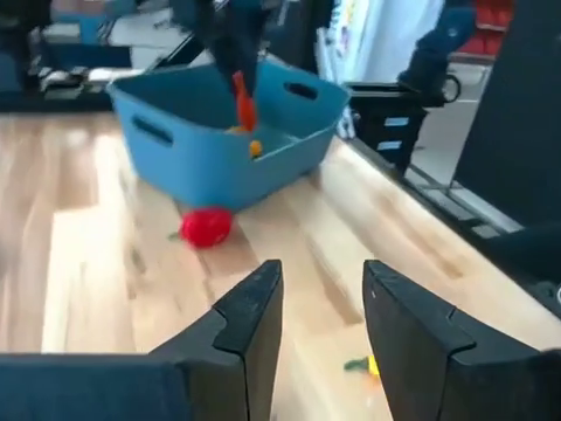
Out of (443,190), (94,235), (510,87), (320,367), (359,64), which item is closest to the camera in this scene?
(320,367)

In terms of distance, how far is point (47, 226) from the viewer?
0.275m

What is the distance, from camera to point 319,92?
15.91 inches

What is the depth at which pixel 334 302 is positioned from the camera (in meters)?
0.245

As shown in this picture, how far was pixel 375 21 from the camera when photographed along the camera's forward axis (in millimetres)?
2596

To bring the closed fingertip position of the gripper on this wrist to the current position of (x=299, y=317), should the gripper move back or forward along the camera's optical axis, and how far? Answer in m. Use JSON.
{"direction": "forward", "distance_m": 0.122}

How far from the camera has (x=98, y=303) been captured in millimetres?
223

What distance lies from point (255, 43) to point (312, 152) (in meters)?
0.109

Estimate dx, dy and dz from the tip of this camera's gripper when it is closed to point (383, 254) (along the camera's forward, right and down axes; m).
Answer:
(0.185, 0.067, 0.014)

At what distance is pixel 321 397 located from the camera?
7.45 inches

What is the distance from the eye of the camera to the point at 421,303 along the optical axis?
0.075 m

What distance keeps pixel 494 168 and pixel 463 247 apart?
1.892 meters

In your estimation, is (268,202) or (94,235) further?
(268,202)

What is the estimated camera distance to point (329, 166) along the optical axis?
41.0 centimetres

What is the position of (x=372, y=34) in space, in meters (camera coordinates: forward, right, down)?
(2.640, 0.646, -1.235)

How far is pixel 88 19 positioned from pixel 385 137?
113.6 cm

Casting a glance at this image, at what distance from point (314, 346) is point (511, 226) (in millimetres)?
1981

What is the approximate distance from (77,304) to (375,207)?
0.821 ft

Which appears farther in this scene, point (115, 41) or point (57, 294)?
point (115, 41)

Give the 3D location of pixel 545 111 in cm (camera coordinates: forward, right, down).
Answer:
(165.7, 119.3, -44.5)

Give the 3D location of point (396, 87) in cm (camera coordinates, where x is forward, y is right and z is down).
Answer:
(65.3, 20.3, -21.4)

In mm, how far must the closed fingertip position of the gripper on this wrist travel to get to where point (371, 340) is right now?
21

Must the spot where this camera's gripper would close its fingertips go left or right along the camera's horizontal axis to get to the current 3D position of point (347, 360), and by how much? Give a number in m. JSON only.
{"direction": "right", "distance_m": 0.024}

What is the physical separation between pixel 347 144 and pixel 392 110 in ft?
0.628

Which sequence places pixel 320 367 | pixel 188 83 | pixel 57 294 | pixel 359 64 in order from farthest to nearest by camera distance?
1. pixel 359 64
2. pixel 188 83
3. pixel 57 294
4. pixel 320 367

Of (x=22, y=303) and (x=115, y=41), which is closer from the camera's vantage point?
(x=22, y=303)

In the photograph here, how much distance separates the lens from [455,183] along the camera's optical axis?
2.163 meters
